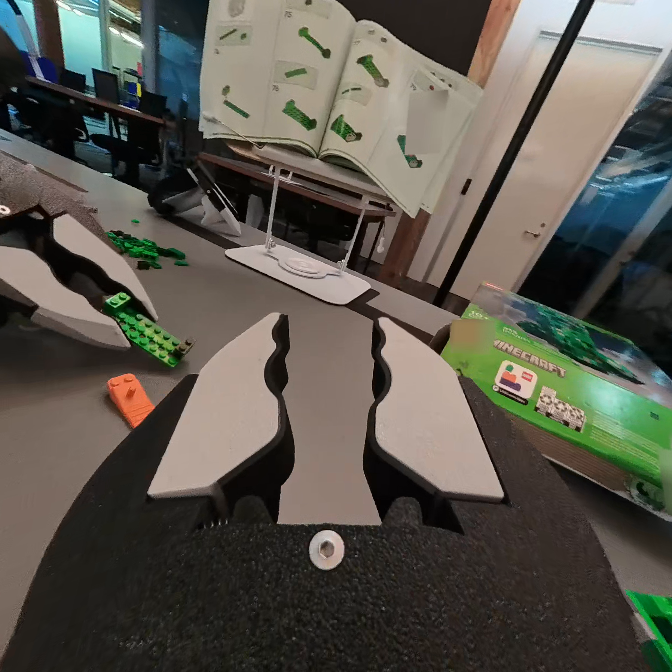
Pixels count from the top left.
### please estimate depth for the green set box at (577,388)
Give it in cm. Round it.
26 centimeters

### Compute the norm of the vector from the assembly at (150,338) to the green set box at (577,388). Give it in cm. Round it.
35 centimeters

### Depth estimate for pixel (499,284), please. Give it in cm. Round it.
349 centimeters

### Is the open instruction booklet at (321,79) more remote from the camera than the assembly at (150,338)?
Yes

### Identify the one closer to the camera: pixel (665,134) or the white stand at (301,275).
The white stand at (301,275)

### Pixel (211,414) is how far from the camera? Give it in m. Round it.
0.08 meters

